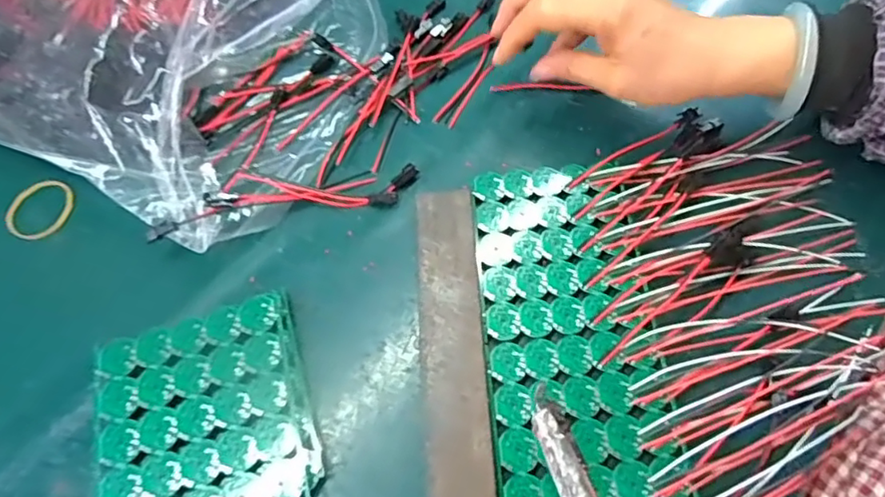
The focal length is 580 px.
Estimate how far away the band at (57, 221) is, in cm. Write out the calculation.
Edge pixels: (6, 211), (73, 210)
Actual size ≈ 4.2 cm
Size in pixels = √((73 − 6)² + (211 − 210)²) = 67 px
Depth = focal length × actual size ÷ size in pixels = 580 × 4.2 ÷ 67 = 36.4 cm
